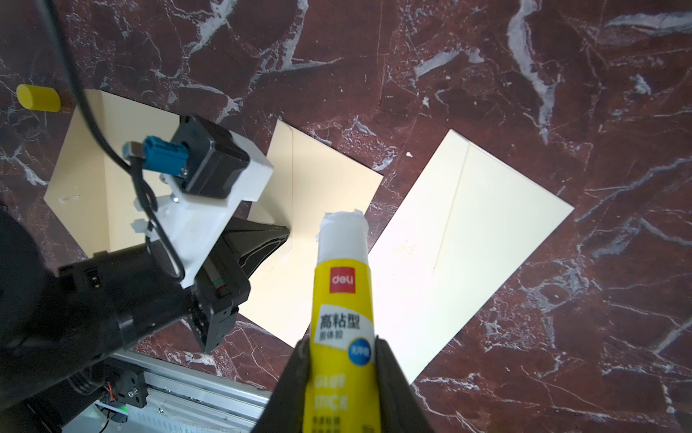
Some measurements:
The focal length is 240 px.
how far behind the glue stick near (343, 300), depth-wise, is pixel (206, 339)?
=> Pixel (206, 339) sits 80 mm further back.
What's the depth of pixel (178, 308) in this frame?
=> Close to 164 mm.
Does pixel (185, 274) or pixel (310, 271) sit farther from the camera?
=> That would be pixel (310, 271).
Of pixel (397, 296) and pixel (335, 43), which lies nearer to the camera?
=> Looks like pixel (335, 43).
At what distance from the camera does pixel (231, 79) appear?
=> Maybe 234 mm.
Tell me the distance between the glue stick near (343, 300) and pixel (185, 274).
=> My estimate is 117 mm.
